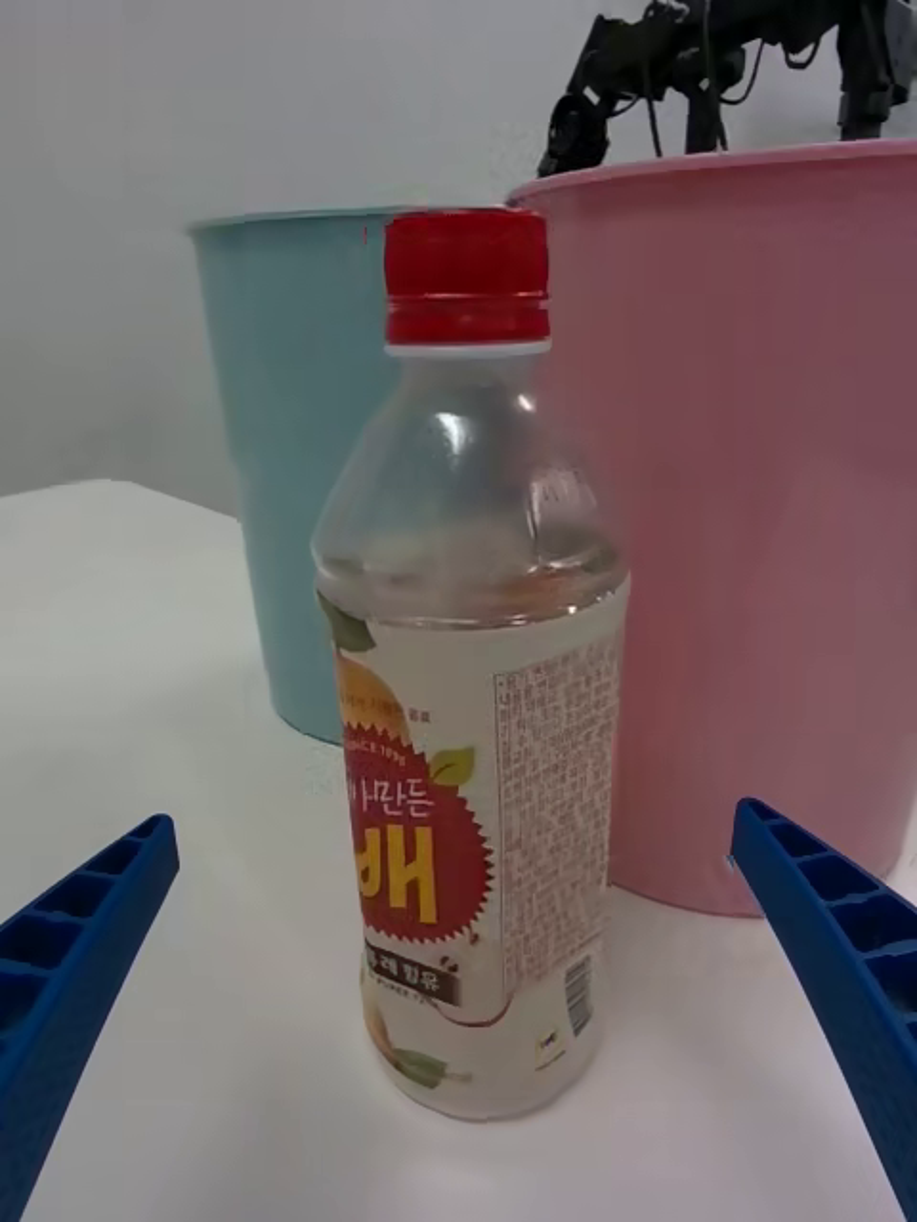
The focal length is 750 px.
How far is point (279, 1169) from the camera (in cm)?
17.9
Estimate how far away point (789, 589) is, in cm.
19.7
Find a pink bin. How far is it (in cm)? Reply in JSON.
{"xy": [765, 514], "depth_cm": 19.0}
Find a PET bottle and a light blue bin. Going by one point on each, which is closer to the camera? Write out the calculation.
PET bottle: at (474, 726), depth ≈ 14.3 cm
Light blue bin: at (285, 457), depth ≈ 29.4 cm
Compare the depths: 14.3 < 29.4
Answer: PET bottle
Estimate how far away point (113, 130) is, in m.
1.240
